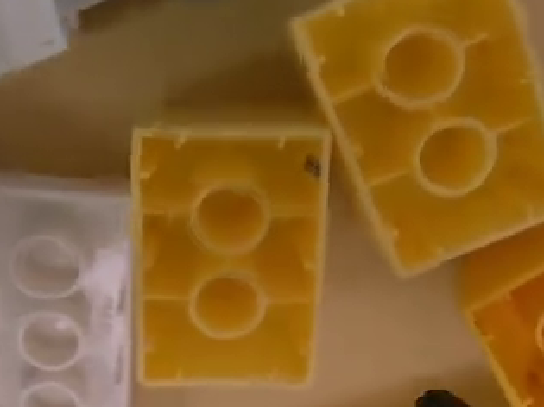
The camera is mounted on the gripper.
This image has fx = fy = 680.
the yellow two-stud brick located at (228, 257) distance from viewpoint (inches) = 4.7
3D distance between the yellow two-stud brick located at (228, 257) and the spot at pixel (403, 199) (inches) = 1.2
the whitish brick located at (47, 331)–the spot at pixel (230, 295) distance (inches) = 1.5
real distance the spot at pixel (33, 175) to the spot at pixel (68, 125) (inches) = 0.5
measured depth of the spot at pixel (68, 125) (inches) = 5.0
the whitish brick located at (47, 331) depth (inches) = 5.0
